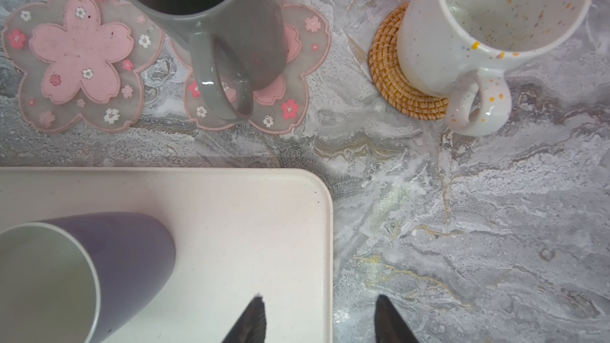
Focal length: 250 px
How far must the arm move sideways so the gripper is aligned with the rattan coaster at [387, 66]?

0.068 m to the right

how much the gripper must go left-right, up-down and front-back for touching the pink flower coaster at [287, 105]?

0.026 m to the left / 0.030 m up / 0.176 m forward

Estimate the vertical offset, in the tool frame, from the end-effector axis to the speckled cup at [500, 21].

0.096 m up

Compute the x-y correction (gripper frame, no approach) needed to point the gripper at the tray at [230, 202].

0.080 m to the left / 0.045 m down

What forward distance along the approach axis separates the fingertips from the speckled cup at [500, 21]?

0.170 m

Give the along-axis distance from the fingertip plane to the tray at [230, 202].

0.136 m

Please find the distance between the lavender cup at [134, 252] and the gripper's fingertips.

0.160 m

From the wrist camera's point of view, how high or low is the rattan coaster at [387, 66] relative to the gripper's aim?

0.061 m up

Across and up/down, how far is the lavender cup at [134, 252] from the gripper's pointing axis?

0.133 m to the left / 0.046 m down

